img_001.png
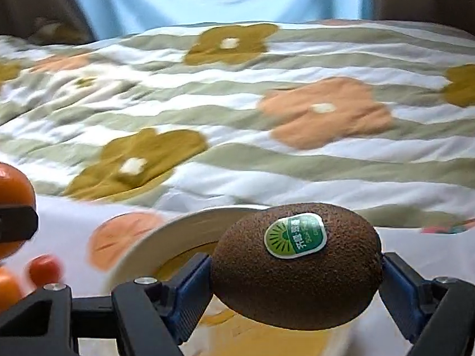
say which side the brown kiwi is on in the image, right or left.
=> Right
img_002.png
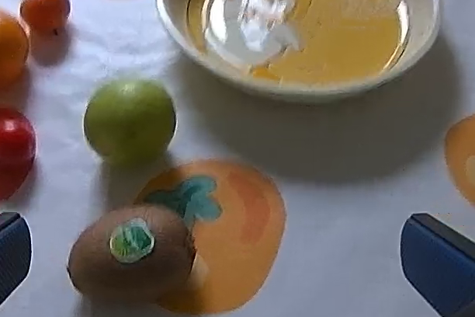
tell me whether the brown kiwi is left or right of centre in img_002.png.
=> Left
